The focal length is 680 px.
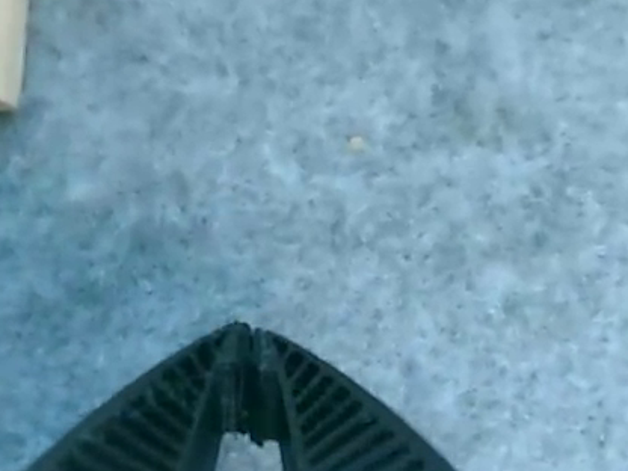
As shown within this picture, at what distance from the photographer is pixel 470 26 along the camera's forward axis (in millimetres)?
143

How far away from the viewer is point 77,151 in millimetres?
131

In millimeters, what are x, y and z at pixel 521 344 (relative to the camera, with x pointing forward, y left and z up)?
(139, -42, -22)

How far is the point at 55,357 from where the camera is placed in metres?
0.127

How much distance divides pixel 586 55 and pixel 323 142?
60 mm

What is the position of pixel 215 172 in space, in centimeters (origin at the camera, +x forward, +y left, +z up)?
(13.4, 2.0, 1.2)

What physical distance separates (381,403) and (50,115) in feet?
0.272

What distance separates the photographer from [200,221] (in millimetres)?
132

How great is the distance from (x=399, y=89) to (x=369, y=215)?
27 mm

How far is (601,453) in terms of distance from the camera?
13.9cm

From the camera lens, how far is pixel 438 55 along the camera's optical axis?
0.141 m

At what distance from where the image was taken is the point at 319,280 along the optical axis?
0.135 meters

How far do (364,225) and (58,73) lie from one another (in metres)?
0.067

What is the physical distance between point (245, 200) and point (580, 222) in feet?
0.226

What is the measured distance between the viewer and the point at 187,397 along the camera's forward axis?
0.349 feet

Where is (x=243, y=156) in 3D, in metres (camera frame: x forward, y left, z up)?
(0.135, 0.014, 0.016)

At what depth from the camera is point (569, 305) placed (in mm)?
140

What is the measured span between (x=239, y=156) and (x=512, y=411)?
0.074 m
